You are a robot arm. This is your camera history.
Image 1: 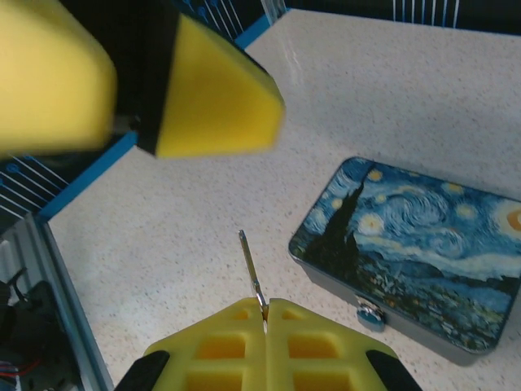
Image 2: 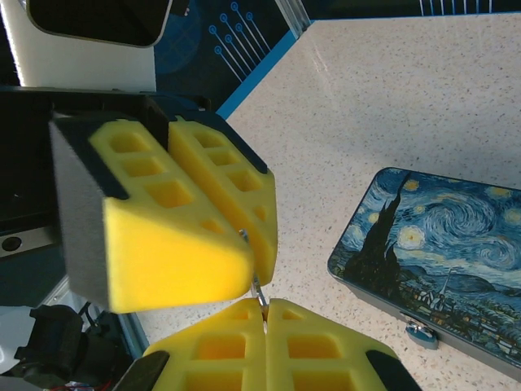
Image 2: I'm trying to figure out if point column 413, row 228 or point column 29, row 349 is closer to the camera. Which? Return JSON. {"estimate": "point column 413, row 228"}
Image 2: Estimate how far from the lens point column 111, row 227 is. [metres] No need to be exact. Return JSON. {"estimate_m": 0.08}
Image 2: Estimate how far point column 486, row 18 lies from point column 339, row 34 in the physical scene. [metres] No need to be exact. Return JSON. {"estimate_m": 0.27}
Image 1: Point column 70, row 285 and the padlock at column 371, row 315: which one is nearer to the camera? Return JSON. {"estimate": "padlock at column 371, row 315"}
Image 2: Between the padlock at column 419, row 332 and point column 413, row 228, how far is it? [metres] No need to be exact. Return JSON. {"estimate_m": 0.09}
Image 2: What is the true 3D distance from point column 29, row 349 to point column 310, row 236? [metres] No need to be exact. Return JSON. {"estimate_m": 0.37}
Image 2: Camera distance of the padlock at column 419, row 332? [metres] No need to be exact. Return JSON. {"estimate_m": 0.27}
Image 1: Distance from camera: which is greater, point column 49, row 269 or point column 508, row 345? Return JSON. {"estimate": "point column 49, row 269"}
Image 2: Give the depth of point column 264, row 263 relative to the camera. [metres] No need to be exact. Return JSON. {"estimate_m": 0.09}
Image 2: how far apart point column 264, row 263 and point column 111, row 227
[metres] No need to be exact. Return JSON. {"estimate_m": 0.04}
